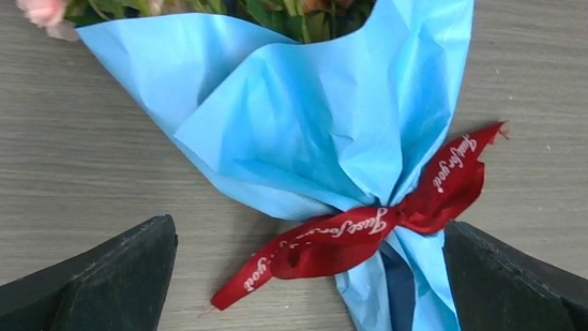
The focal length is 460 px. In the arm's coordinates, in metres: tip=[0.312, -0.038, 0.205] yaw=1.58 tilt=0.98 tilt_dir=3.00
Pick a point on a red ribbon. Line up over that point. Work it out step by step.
Red ribbon: pixel (317, 250)
Spot straight below the gripper: (253, 219)
Error right in the picture ≈ 0.039 m
Error up in the picture ≈ -0.019 m
Picture right, in the arm's axes = (cos(yaw), sin(yaw)) = (cos(1.58), sin(1.58)) = (-0.009, 1.000)
Picture up, in the arm's axes = (-sin(yaw), cos(yaw)) = (-1.000, -0.009)
Move = error right × picture right + error up × picture up = 0.039 × (-0.009, 1.000) + (-0.019) × (-1.000, -0.009) = (0.019, 0.039) m
New position = tip + move = (0.312, -0.038) + (0.019, 0.039) = (0.331, 0.001) m
Distance to move = √(0.019² + 0.039²) = 0.043 m
Already lined up (within 0.02 m)? 0.043 ≥ 0.02, so no
